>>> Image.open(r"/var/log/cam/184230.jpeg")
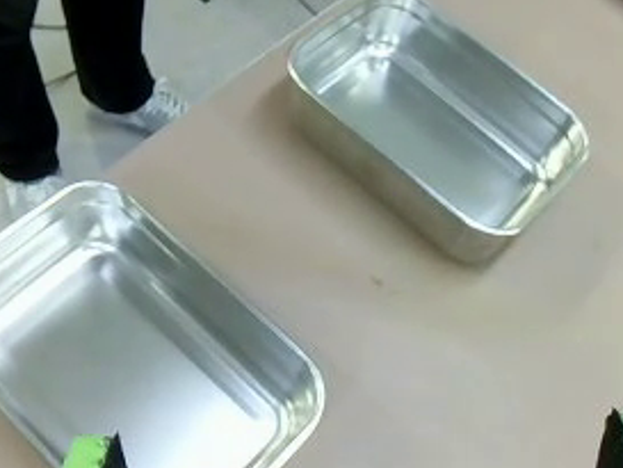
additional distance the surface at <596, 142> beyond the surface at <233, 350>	15.2 cm
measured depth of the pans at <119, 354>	45.0 cm
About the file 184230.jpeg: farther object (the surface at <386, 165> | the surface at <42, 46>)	The surface at <42, 46>
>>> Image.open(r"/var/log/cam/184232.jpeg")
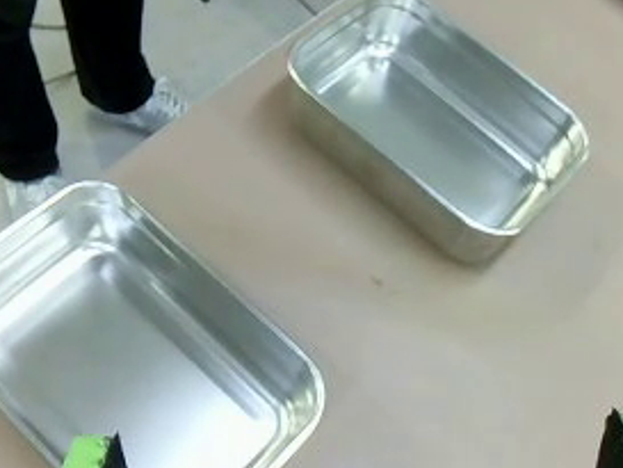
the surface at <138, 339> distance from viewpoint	45.6 cm
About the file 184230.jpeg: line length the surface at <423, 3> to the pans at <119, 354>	31.1 cm
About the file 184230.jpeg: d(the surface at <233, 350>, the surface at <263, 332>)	3.2 cm
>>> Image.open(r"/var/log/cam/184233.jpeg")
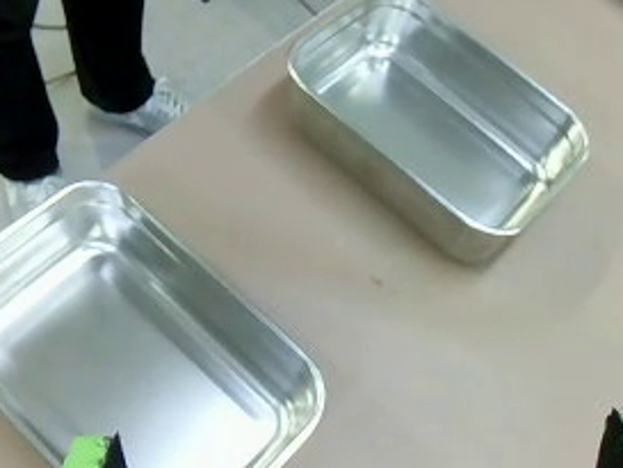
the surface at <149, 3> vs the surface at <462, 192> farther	The surface at <149, 3>
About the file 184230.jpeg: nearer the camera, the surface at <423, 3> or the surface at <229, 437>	The surface at <229, 437>
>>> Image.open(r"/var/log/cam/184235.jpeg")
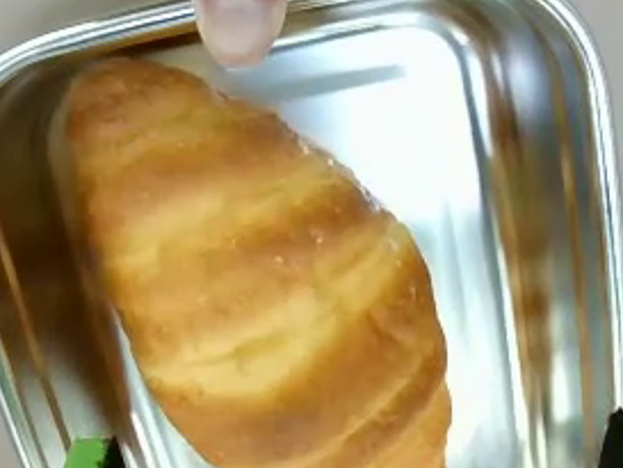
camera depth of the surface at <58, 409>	17.9 cm
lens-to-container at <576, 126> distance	15.6 cm
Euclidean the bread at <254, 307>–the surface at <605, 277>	7.1 cm
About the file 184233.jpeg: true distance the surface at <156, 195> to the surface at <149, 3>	140.8 cm
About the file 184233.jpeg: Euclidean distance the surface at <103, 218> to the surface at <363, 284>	16.2 cm
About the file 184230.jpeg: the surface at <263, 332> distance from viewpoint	42.4 cm
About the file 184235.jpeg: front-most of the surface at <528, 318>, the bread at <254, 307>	The bread at <254, 307>
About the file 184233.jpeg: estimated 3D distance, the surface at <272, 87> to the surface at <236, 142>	5.2 cm
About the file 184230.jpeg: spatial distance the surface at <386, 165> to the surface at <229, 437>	18.4 cm
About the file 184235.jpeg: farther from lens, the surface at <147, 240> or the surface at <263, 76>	The surface at <263, 76>
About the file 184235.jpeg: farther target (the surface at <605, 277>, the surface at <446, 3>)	The surface at <446, 3>
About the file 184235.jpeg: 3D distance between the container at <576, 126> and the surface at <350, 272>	5.4 cm
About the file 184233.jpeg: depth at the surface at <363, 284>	50.4 cm
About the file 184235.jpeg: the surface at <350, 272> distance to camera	16.7 cm
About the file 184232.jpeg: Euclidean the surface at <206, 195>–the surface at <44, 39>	134.6 cm
